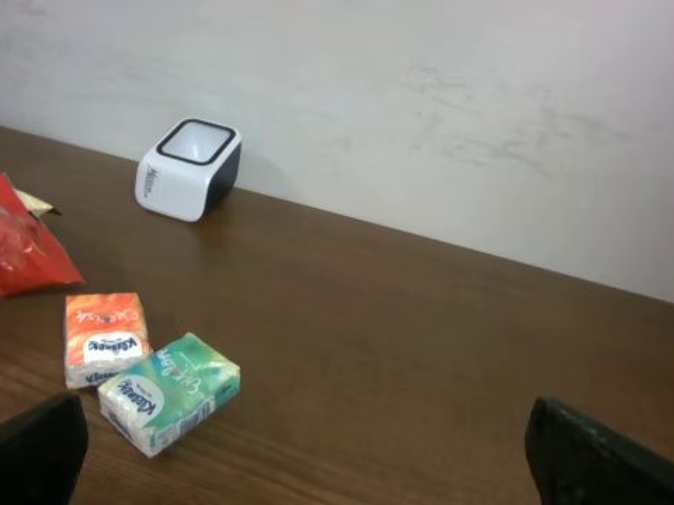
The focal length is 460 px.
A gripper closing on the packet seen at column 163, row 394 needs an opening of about fifty-three millimetres.
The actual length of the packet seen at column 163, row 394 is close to seventy-five millimetres.
